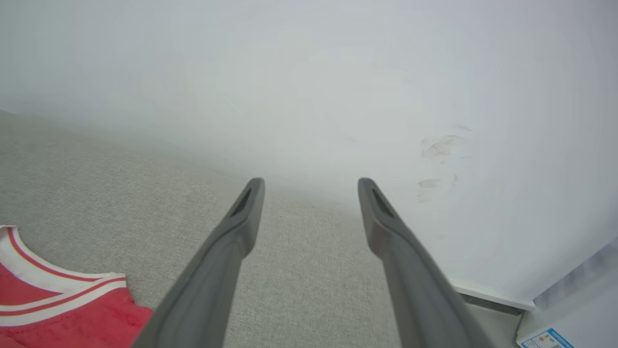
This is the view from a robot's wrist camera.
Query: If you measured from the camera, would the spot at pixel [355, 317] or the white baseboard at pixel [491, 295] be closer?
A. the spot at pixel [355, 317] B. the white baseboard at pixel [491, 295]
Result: A
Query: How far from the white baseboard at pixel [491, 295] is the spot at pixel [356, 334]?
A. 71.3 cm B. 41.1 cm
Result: A
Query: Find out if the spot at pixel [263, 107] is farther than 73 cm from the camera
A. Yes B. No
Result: B
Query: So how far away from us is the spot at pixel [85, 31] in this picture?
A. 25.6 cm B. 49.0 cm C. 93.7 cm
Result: B
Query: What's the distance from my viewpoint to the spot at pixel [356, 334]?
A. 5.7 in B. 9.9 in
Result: B
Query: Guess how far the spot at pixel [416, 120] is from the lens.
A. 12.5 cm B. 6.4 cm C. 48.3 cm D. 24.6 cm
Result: C
